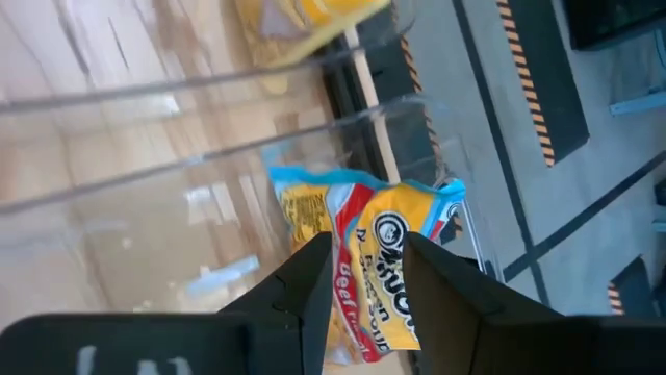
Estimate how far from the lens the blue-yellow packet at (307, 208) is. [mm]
202

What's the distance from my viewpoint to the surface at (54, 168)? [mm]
176

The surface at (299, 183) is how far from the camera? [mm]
213

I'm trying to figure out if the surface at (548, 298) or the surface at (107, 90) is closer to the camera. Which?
surface at (107, 90)

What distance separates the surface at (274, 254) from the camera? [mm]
229

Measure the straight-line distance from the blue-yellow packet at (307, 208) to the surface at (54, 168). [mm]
137

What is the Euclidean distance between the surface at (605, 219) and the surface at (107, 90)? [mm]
2670

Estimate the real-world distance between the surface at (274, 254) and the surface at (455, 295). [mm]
178

